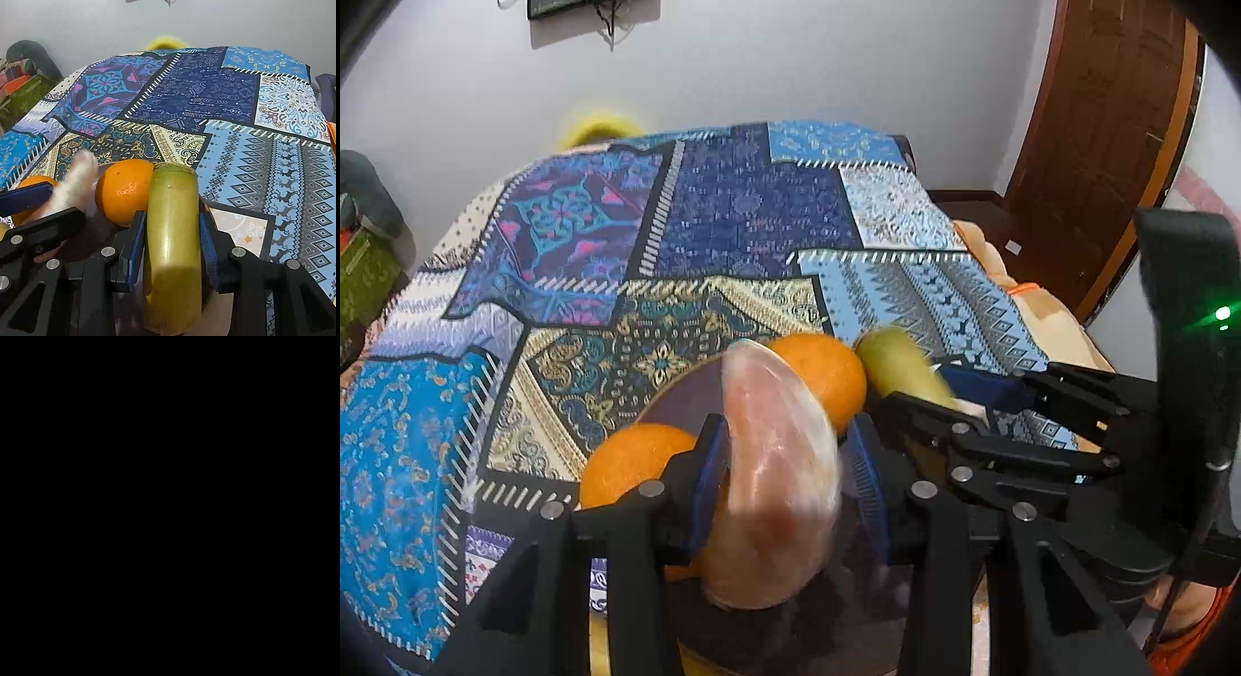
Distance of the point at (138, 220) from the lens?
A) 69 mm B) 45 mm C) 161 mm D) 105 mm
D

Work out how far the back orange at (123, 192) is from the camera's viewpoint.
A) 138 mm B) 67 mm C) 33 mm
A

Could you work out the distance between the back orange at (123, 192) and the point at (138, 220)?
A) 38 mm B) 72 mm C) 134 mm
A

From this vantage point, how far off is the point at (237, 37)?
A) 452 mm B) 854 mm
B

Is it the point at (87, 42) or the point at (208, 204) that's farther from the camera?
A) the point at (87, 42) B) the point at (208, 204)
A

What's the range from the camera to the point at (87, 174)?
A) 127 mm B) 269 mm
A

